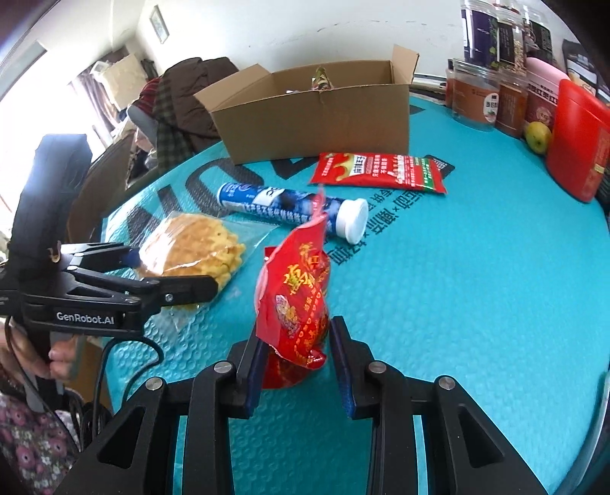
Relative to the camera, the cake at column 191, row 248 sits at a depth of 0.156 m.
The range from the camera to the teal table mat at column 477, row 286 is 0.128 m.
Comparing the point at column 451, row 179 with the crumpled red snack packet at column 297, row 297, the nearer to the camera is the crumpled red snack packet at column 297, row 297.
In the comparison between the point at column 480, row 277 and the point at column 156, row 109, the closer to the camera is the point at column 480, row 277.
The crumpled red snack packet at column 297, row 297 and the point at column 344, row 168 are 0.170 m apart.
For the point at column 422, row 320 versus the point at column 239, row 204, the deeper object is the point at column 239, row 204.
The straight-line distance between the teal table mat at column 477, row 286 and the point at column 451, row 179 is 0.122 m.
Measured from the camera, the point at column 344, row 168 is 0.221 m away.
